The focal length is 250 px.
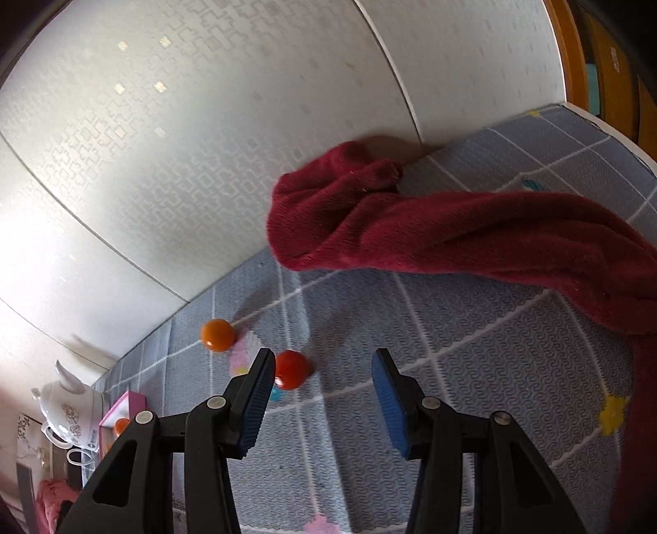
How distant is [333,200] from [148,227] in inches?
9.00

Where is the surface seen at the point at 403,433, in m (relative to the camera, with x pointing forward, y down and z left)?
(0.067, 0.046, -0.025)

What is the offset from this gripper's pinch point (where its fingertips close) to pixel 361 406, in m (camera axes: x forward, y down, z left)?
(0.025, 0.044, -0.025)

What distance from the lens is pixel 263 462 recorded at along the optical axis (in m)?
0.16

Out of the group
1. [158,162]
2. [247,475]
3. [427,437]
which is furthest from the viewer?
[158,162]

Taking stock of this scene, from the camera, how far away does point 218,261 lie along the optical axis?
1.024 feet

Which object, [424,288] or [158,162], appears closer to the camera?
[424,288]

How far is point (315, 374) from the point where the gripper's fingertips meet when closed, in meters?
0.06

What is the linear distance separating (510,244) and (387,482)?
0.533 ft

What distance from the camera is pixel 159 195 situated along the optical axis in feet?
0.74

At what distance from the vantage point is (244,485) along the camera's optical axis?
155 mm

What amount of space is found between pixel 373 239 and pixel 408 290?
0.05 m

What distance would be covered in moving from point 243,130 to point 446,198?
0.19 m

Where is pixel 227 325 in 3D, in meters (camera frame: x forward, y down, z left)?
(0.240, 0.038, 0.096)

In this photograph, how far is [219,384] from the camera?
8.91 inches

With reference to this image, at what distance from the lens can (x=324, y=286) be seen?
22.6 centimetres

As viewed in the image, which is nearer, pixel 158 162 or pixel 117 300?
pixel 158 162

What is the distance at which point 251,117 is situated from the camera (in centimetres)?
19.5

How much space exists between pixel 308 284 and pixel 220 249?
0.14m

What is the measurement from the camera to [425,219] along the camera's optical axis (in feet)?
0.48

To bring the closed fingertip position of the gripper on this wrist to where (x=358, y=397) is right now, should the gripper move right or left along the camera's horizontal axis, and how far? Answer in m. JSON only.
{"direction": "right", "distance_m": 0.023}

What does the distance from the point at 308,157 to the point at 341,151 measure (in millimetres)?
46

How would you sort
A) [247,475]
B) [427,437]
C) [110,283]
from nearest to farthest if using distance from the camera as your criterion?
1. [427,437]
2. [247,475]
3. [110,283]

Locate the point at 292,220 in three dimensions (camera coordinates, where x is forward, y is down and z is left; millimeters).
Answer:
(184, -50, 23)

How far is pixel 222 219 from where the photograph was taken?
270mm

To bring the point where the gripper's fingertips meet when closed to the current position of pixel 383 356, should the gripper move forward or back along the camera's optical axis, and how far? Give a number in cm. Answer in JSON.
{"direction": "back", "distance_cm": 2.6}

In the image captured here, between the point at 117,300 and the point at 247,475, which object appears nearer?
the point at 247,475
